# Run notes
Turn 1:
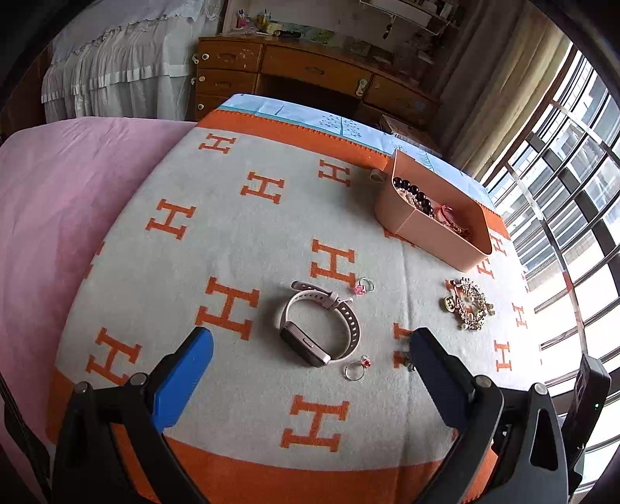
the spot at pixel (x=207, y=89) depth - 874mm
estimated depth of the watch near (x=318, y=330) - 192mm
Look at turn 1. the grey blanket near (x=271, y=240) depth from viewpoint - 226mm
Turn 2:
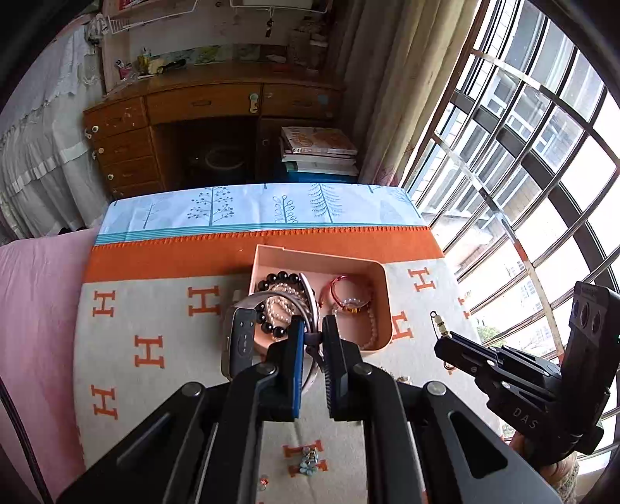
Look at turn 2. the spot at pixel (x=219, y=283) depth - 313mm
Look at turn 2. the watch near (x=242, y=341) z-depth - 137mm
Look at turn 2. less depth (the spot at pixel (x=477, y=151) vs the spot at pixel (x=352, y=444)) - The spot at pixel (x=352, y=444)
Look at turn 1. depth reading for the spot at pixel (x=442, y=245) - 260mm
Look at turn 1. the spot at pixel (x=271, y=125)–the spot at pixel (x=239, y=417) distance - 396mm
